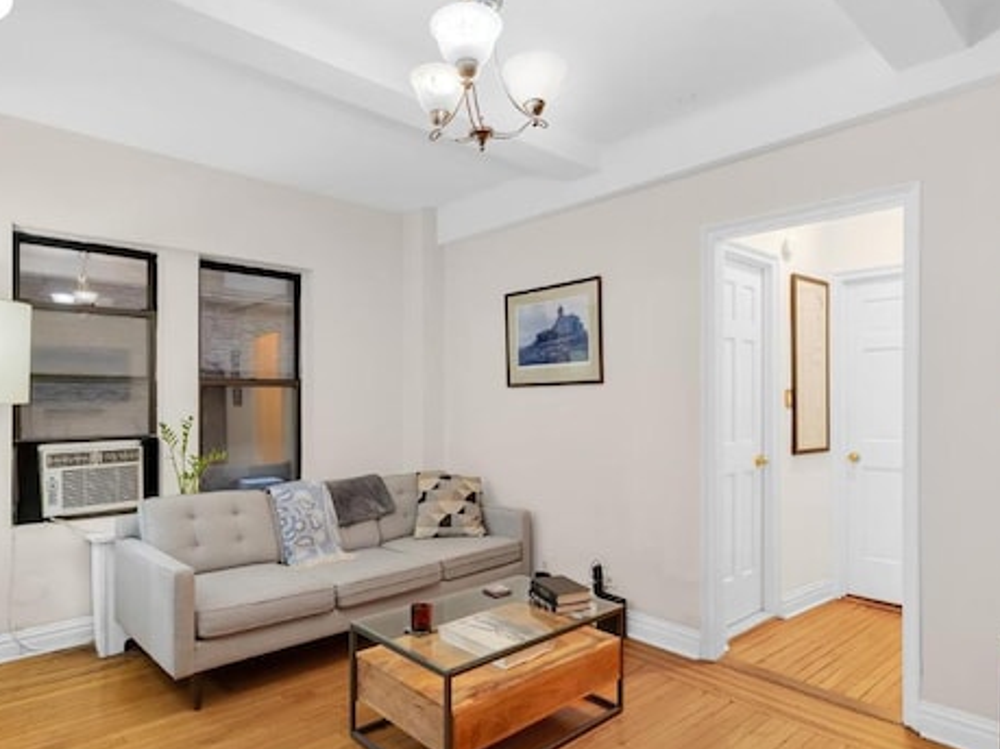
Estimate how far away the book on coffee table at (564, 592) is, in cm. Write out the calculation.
Opposite edges: (529, 590), (591, 598)
Physical size ~ 26.3 cm
Apparent size = sqrt((591 - 529)**2 + (598 - 590)**2) = 63 px
Focal length ~ 660 px
Depth = focal length * physical size / apparent size = 660 * 26.3 / 63 = 275.5 cm
